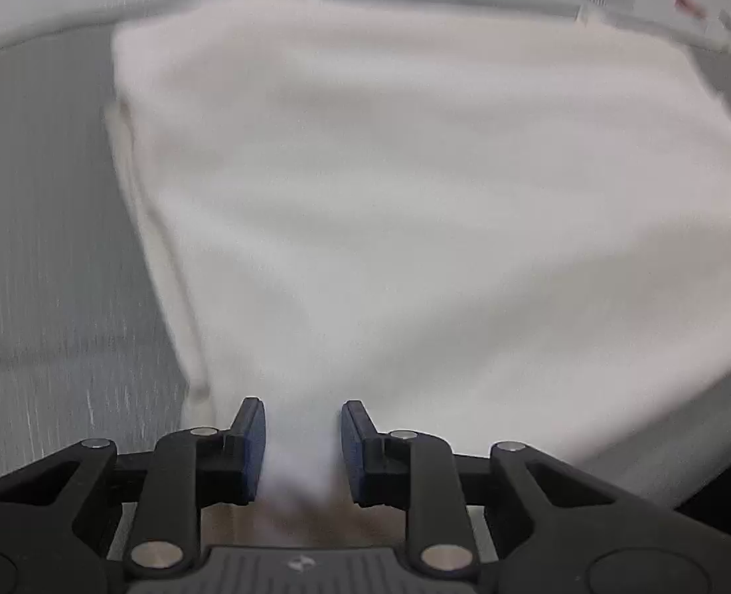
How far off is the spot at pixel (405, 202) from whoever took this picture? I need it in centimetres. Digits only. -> 22.2
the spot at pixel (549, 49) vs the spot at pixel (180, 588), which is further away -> spot at pixel (549, 49)
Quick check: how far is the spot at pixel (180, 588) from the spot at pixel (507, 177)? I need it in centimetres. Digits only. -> 23.8
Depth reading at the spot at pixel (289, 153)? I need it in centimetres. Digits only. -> 21.2
